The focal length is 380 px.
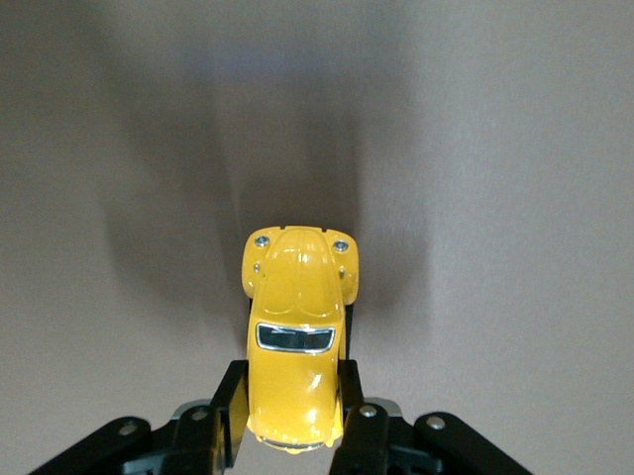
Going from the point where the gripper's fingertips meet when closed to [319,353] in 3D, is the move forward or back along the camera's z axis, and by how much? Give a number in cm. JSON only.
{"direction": "back", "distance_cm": 2.6}

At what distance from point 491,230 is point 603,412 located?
0.103m

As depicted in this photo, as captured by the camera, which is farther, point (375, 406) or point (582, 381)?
point (582, 381)

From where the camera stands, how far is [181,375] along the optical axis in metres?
0.180

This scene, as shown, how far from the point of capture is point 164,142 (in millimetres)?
155

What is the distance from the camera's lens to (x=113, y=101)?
0.152m

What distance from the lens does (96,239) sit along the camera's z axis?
0.545 ft

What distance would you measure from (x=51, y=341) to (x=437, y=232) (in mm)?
184

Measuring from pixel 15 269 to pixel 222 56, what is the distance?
13.3cm

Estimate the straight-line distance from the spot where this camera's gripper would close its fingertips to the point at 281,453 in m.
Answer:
0.054

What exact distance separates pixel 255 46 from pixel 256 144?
3.7 cm

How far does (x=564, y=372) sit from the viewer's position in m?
0.169

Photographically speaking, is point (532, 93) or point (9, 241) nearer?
point (532, 93)

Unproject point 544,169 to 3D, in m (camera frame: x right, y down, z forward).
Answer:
(0.088, -0.027, 0.149)

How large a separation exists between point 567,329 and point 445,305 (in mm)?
54

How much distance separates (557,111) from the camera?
144 mm

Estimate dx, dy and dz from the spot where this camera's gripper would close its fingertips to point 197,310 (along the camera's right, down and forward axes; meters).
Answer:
(-0.044, -0.028, 0.008)

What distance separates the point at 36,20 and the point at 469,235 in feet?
0.621

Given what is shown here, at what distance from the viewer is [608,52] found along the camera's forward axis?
0.452ft

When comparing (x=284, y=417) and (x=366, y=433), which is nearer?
(x=366, y=433)

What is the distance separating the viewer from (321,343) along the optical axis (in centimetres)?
13.8

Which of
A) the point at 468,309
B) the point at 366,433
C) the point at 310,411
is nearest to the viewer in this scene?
the point at 366,433

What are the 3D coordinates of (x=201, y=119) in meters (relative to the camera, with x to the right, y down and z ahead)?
(-0.047, -0.048, 0.152)

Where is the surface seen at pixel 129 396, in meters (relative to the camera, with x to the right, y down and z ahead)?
(-0.092, 0.076, 0.184)

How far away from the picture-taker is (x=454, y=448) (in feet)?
0.318

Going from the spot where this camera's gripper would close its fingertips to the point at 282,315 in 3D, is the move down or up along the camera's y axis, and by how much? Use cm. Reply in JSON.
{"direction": "up", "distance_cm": 3.2}

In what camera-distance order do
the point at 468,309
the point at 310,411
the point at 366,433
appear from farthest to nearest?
1. the point at 468,309
2. the point at 310,411
3. the point at 366,433
